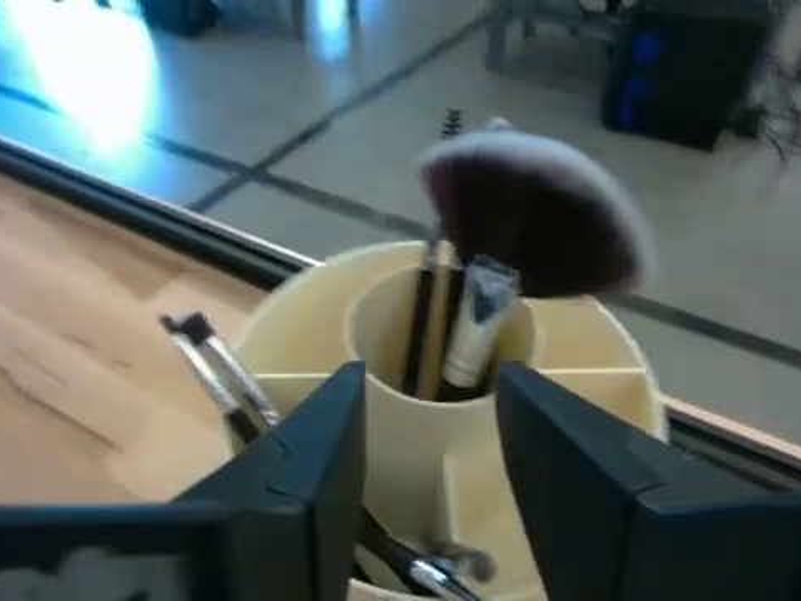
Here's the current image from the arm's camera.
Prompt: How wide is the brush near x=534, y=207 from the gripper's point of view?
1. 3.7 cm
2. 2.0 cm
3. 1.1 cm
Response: 1. 3.7 cm

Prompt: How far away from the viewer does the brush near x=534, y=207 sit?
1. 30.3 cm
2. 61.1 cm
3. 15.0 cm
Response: 3. 15.0 cm

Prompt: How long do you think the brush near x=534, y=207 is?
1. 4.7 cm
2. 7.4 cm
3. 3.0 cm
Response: 2. 7.4 cm

